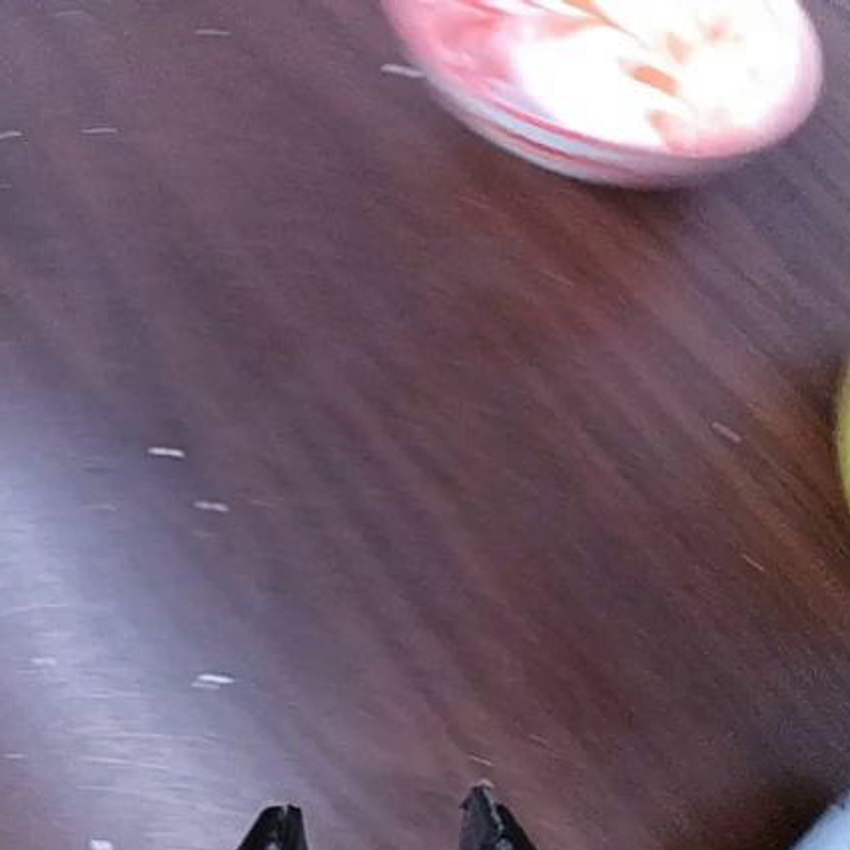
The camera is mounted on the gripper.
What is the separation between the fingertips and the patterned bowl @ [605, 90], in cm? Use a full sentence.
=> The distance separating the patterned bowl @ [605, 90] from the fingertips is 21.1 centimeters.
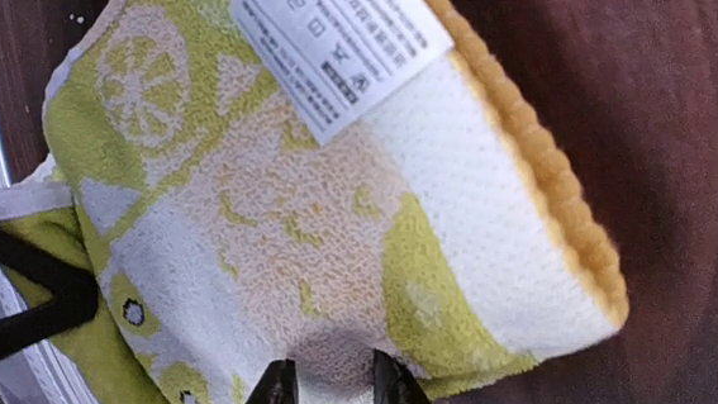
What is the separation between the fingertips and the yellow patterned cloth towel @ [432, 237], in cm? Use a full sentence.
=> The distance separating the yellow patterned cloth towel @ [432, 237] from the fingertips is 4.7 centimeters.
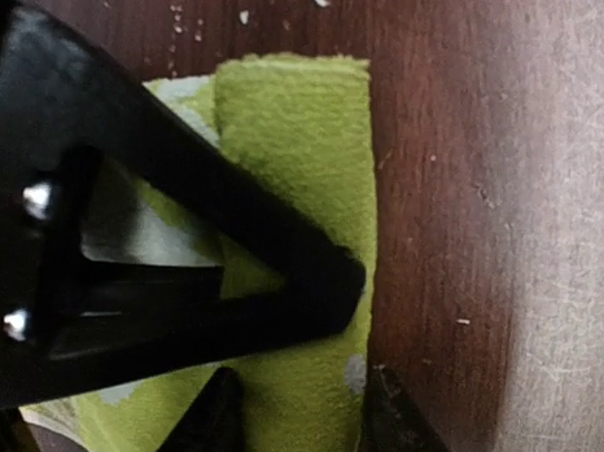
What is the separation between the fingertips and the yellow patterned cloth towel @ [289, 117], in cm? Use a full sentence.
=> The distance separating the yellow patterned cloth towel @ [289, 117] from the fingertips is 6.3 centimeters.
